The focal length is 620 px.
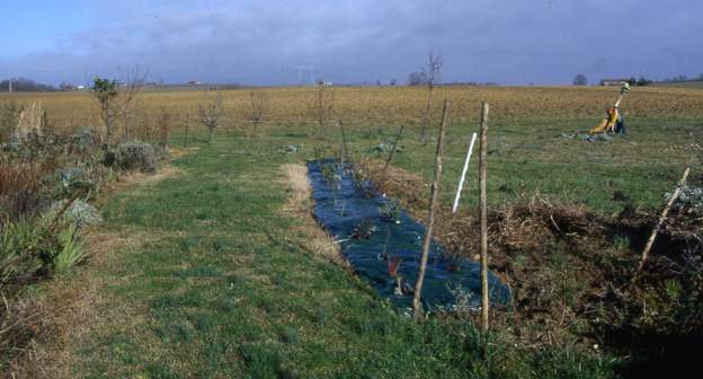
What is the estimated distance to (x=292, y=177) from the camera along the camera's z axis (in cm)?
1453

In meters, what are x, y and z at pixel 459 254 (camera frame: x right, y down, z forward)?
(1.21, 0.73, 6.98)

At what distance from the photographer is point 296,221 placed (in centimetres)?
963

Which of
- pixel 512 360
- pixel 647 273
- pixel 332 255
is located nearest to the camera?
pixel 512 360

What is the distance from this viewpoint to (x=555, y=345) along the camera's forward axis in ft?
15.8

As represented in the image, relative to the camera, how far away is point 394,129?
32.3 meters

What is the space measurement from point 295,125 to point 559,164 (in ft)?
68.0

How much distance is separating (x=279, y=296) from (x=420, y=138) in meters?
19.5

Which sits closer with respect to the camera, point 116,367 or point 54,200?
point 116,367

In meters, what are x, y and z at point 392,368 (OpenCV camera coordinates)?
(0.30, 1.32, 4.61)

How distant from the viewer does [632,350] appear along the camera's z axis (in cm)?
489

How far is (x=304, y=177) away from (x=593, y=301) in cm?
944

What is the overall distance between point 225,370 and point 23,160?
6.48 meters

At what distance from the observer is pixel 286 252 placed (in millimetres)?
7828

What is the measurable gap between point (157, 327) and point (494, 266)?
3573 mm

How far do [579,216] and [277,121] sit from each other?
1241 inches

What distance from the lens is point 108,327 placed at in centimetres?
552

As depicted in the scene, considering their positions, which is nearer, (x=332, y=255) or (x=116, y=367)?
(x=116, y=367)

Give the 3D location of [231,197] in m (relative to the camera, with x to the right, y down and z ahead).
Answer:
(-2.22, 0.16, 11.50)

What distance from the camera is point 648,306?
5367 mm

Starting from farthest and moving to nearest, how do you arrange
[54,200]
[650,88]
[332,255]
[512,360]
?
[650,88] → [54,200] → [332,255] → [512,360]

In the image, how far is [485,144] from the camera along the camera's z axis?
504cm

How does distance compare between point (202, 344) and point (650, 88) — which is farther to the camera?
point (650, 88)
